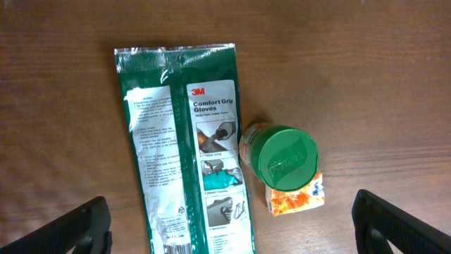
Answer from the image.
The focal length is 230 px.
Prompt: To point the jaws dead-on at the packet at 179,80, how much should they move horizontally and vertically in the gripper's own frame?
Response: left: 2.2 in; up: 0.1 in

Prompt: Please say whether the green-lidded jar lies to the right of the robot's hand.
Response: yes

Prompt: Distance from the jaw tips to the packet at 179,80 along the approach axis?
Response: ~7.8 in

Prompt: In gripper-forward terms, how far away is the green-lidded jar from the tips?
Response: ~4.8 in

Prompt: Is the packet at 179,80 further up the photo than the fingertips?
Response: yes

